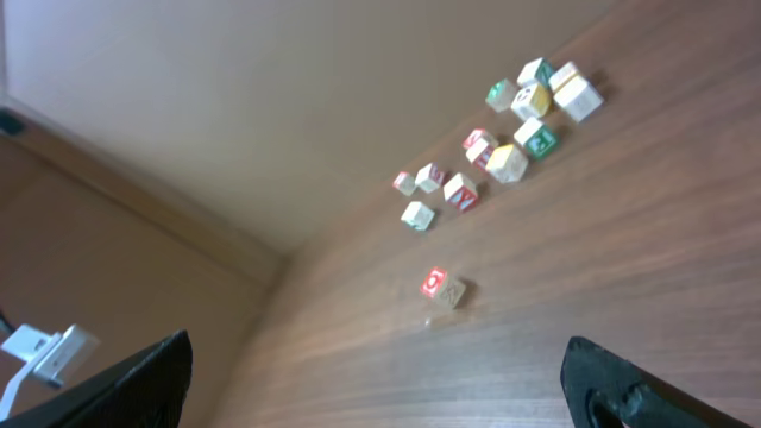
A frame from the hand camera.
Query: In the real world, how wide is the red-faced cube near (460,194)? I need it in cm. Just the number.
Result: 4.4
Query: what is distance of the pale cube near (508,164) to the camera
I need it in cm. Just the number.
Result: 43.0
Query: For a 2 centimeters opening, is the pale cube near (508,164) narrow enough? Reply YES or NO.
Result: NO
